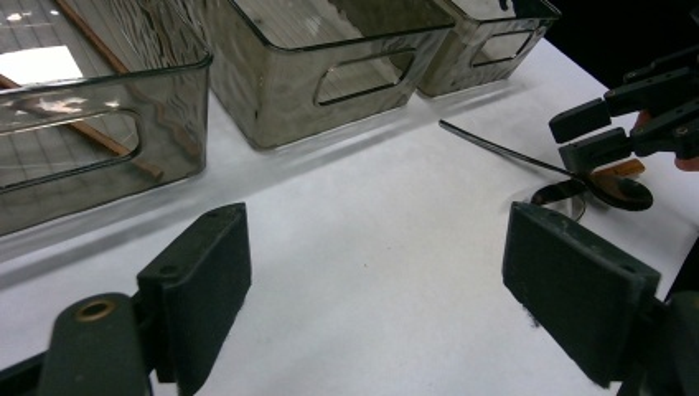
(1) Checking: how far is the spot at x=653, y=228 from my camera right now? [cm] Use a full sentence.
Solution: Relative to the camera, the spot at x=653, y=228 sits at a depth of 32.1 centimetres.
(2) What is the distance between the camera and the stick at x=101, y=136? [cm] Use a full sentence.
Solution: The stick at x=101, y=136 sits 19.1 centimetres from the camera.
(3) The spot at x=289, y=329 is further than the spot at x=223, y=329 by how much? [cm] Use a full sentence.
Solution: In this image, the spot at x=289, y=329 is behind the spot at x=223, y=329 by roughly 9.2 centimetres.
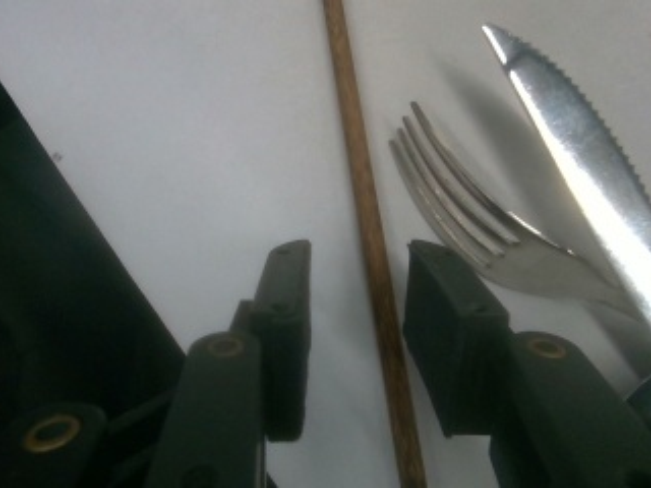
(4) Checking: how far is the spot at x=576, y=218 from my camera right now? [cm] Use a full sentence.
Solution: Relative to the camera, the spot at x=576, y=218 sits at a depth of 11.8 centimetres.
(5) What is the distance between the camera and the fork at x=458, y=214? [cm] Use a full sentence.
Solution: The fork at x=458, y=214 sits 12.0 centimetres from the camera.
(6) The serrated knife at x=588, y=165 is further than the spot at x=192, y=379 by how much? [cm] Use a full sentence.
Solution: In this image, the serrated knife at x=588, y=165 is behind the spot at x=192, y=379 by roughly 4.2 centimetres.
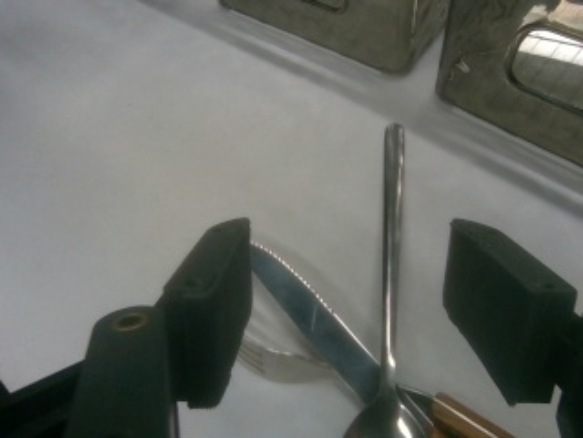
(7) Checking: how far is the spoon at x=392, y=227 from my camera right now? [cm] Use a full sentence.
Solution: Relative to the camera, the spoon at x=392, y=227 sits at a depth of 18.4 centimetres.
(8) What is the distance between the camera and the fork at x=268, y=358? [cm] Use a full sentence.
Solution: The fork at x=268, y=358 sits 16.9 centimetres from the camera.
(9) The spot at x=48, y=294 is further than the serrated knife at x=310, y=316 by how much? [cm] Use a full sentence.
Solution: In this image, the spot at x=48, y=294 is behind the serrated knife at x=310, y=316 by roughly 3.8 centimetres.
